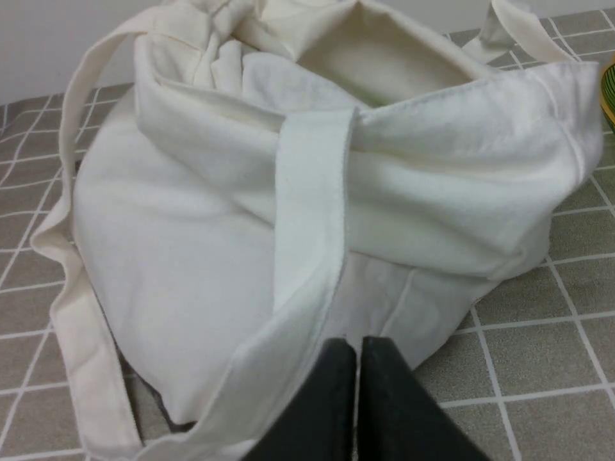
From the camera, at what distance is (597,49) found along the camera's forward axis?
0.49 metres

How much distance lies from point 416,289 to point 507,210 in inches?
2.25

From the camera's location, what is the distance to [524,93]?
0.20m

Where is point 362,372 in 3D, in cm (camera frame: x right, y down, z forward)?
(1.0, 2.5, 10.1)

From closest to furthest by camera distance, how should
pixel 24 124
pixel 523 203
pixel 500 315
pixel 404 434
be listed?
1. pixel 404 434
2. pixel 523 203
3. pixel 500 315
4. pixel 24 124

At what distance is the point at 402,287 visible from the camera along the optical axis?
0.24 meters

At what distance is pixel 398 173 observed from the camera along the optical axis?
0.658 feet

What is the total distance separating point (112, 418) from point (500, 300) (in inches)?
8.06

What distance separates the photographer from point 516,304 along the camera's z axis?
0.30 m

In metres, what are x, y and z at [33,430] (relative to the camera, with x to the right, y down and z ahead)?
(-0.134, 0.099, 0.294)

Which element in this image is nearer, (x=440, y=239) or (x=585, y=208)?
(x=440, y=239)

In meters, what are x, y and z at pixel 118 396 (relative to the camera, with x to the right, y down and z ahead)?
(-0.093, 0.083, 0.294)

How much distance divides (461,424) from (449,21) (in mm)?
437

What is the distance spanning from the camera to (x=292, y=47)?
270 millimetres

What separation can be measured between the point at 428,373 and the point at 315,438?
0.21 metres

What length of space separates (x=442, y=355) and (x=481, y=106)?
0.443 feet

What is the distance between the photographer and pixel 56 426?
11.52 inches

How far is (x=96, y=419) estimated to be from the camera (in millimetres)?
287

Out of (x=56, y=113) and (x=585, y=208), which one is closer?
(x=585, y=208)

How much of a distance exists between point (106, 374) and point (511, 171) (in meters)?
0.22

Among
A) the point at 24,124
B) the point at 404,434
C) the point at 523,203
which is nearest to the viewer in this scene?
the point at 404,434

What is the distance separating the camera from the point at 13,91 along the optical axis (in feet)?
1.97

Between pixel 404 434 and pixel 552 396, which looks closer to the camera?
pixel 404 434
